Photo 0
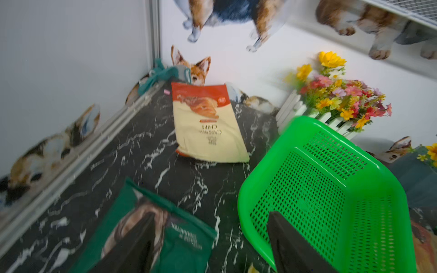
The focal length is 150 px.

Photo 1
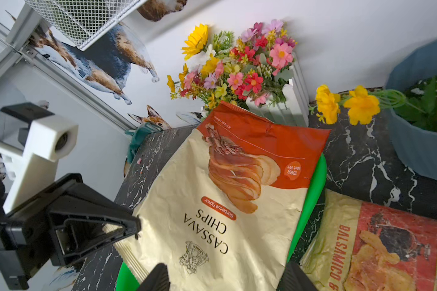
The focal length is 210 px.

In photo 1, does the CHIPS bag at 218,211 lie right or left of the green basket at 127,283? Right.
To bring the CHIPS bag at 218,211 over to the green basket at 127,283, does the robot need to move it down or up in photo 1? Down.
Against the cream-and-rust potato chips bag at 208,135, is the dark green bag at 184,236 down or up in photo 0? Down.
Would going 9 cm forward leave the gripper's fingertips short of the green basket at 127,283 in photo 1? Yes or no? Yes.
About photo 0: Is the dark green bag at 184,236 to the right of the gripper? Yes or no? No.
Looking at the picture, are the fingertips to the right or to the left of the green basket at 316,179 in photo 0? Left.
